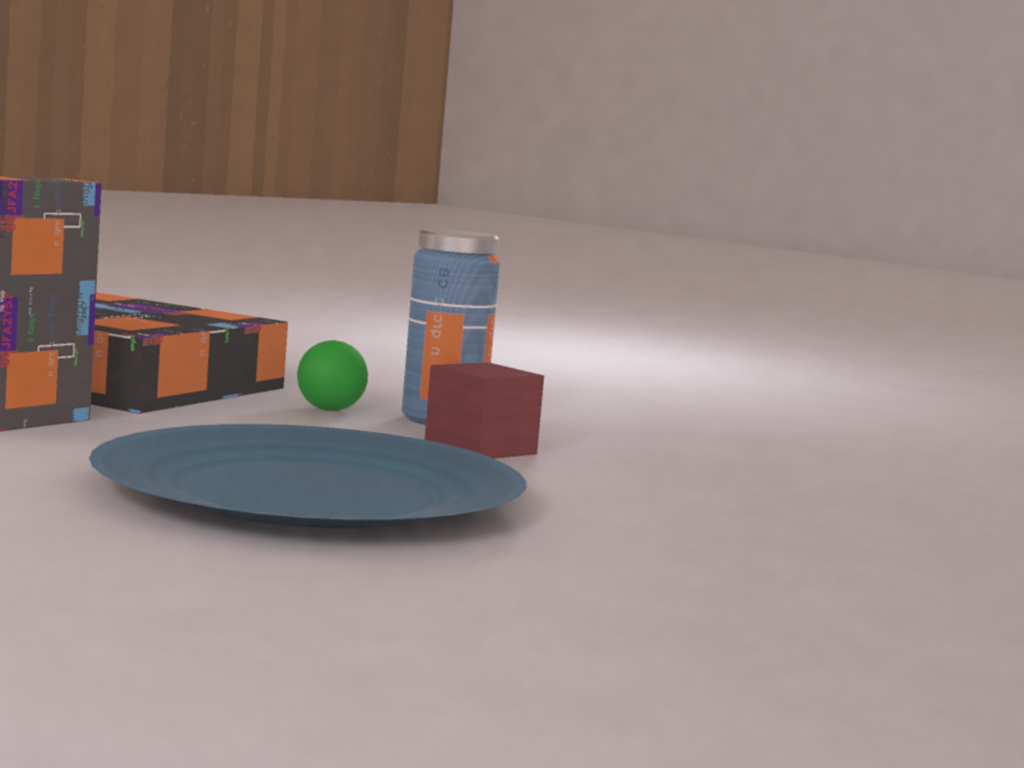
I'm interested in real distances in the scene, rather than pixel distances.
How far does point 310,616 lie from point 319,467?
1.023 feet

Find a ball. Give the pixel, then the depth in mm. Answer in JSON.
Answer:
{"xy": [332, 375], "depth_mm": 1256}

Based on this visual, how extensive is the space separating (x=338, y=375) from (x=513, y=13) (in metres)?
3.860

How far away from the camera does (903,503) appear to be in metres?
1.126

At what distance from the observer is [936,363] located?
1.995 meters

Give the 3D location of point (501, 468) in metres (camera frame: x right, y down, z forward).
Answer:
(-0.007, 0.054, 1.035)

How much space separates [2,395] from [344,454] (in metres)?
0.237

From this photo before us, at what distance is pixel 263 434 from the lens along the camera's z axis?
3.578 ft

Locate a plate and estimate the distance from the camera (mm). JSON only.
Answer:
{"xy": [307, 474], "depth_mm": 1029}

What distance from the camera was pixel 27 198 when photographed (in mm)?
1082

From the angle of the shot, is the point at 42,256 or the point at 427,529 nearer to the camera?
the point at 427,529

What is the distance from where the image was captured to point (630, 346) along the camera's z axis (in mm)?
1888

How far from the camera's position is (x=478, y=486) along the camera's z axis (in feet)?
3.287

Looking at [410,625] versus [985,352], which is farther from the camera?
[985,352]

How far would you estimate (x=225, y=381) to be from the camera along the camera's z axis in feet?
4.246

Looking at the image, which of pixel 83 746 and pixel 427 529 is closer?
pixel 83 746

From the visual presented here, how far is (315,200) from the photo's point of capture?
15.507 feet

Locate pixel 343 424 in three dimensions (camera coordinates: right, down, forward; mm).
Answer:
(-129, 31, 1234)

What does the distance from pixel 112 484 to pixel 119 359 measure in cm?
25.1
